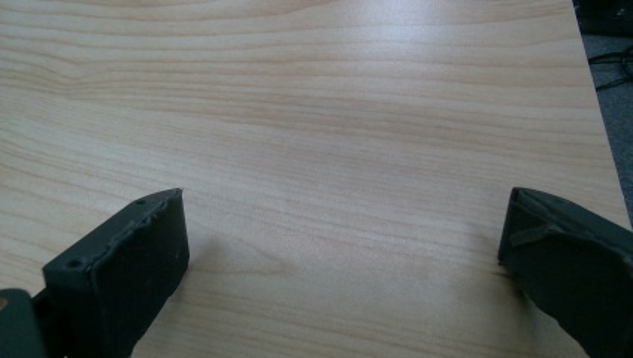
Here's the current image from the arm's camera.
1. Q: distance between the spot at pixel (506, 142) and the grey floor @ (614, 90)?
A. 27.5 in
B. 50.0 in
B
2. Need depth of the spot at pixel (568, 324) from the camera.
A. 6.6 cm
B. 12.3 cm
A
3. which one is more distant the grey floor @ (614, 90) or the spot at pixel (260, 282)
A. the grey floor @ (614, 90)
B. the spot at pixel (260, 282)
A
